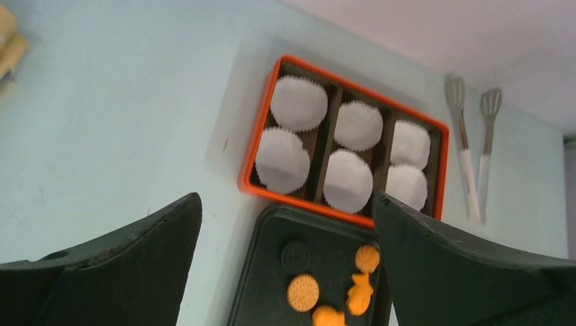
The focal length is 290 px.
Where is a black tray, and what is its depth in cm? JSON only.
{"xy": [333, 238], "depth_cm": 45.3}
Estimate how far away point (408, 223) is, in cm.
10.3
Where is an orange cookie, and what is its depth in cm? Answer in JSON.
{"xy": [303, 293], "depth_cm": 41.2}
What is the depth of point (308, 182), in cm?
43.2
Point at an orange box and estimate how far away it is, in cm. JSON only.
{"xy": [344, 92], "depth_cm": 46.2}
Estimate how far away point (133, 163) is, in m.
0.376
